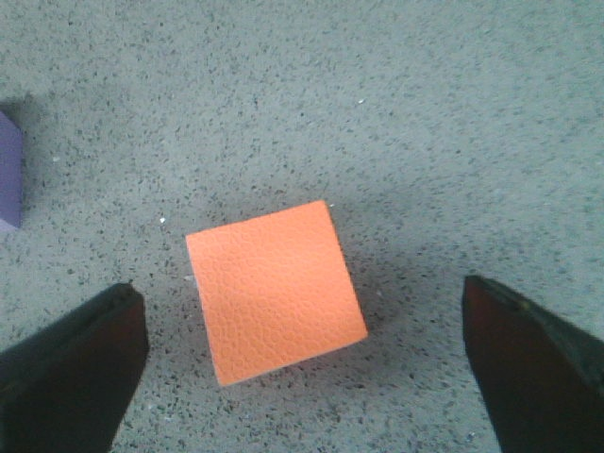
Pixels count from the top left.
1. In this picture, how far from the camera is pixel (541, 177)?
27.4 cm.
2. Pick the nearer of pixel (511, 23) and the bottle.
I can't answer that: there isn't a bottle in the photo.
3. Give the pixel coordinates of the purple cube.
(8, 184)
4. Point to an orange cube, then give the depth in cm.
(275, 288), 18.5 cm
